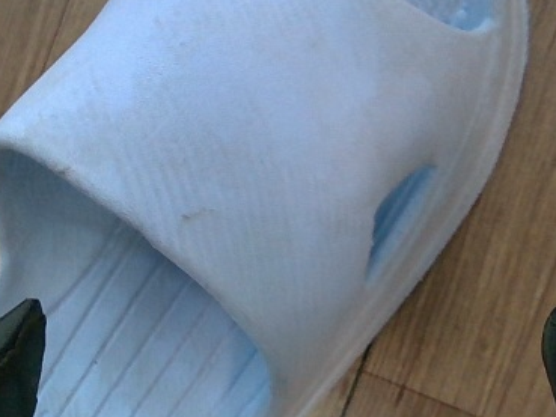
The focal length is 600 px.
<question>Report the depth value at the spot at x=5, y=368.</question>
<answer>About 8.1 cm.</answer>
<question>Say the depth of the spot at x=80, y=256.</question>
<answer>About 15.0 cm.</answer>
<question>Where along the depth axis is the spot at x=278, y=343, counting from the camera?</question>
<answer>About 10.9 cm.</answer>
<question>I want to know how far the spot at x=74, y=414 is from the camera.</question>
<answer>About 15.1 cm.</answer>
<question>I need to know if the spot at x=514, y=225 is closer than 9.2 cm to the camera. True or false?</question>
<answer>False.</answer>
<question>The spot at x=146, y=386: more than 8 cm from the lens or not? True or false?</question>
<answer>True.</answer>
